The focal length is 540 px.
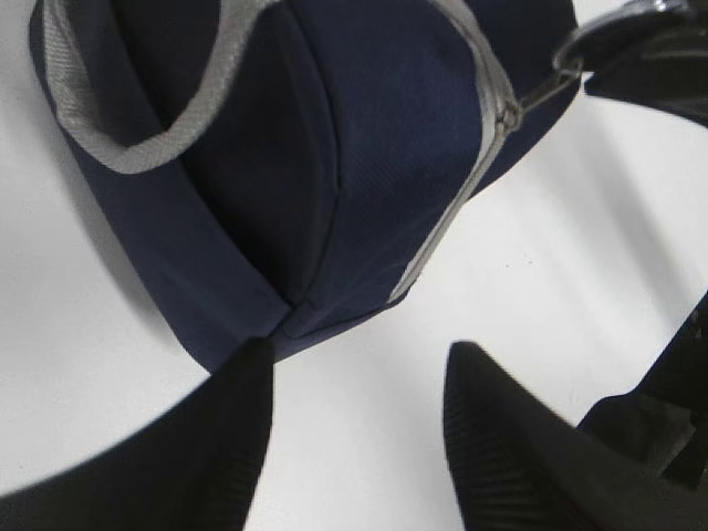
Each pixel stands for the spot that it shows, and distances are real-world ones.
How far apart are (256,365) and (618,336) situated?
1.748 feet

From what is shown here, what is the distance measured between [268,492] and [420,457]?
0.123 metres

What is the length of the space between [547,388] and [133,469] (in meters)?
0.484

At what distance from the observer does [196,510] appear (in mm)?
65

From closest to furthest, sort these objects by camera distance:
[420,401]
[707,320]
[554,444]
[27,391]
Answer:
[554,444]
[27,391]
[420,401]
[707,320]

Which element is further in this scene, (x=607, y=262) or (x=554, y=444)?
(x=607, y=262)

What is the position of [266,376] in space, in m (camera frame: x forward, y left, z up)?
(0.107, 0.017, -0.025)

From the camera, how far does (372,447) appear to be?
0.408 meters

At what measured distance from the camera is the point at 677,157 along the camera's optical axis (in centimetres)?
64.3

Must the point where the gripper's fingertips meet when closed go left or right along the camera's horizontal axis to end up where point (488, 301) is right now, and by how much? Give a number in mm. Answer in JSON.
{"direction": "right", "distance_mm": 117}

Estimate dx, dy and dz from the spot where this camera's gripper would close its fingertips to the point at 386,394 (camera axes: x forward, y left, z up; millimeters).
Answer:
(301, -23, -82)

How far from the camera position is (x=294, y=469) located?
380 millimetres

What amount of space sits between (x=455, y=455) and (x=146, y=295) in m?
0.287

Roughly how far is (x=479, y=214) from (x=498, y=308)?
8.6 centimetres

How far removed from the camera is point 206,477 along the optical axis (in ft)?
0.225

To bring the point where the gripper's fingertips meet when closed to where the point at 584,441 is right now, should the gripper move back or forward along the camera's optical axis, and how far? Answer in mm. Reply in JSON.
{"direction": "back", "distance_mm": 41}

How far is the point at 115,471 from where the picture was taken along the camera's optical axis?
0.066 meters

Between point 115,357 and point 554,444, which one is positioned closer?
point 554,444

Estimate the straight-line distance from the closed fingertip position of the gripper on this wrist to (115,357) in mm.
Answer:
267

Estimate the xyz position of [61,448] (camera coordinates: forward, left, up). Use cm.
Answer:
(31.8, 16.9, -11.6)

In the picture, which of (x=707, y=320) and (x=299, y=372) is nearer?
(x=299, y=372)

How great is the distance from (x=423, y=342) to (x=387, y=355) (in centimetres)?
3.5

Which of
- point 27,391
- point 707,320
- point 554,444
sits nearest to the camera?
point 554,444

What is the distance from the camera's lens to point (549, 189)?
0.540 m

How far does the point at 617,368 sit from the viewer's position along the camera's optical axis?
1.768 feet

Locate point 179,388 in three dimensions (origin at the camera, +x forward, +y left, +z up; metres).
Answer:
(0.353, 0.112, -0.091)

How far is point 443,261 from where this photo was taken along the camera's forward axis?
0.469m
